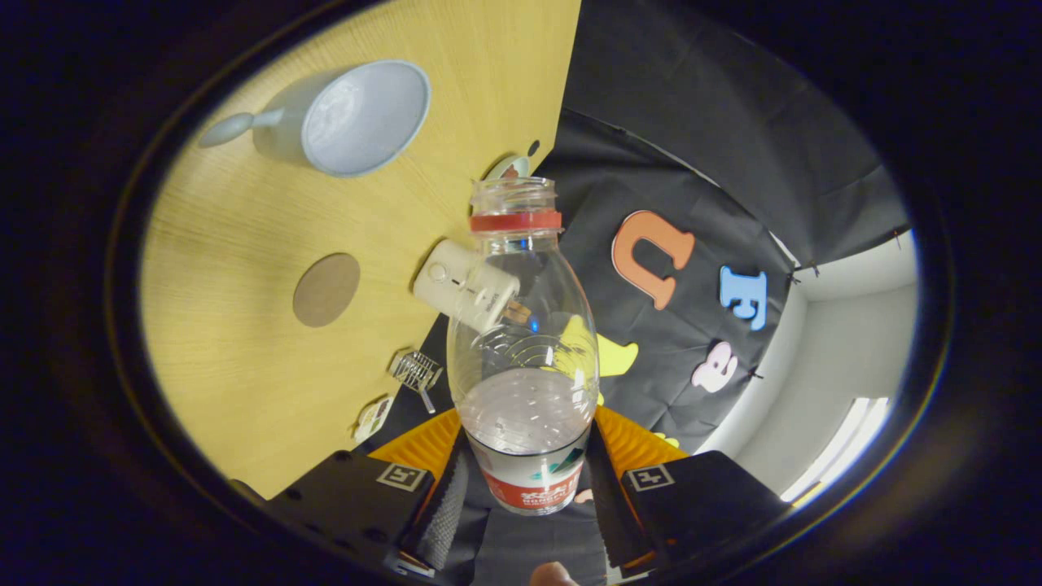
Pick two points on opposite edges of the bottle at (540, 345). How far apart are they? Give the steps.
Actual span ≈ 5.8 cm
Opposite edges: (447, 349), (596, 344)
Span in pixels = √((596 − 447)² + (349 − 344)²) = 149 px
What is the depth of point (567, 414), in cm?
9.4
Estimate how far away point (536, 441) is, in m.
0.093
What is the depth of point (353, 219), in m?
0.274
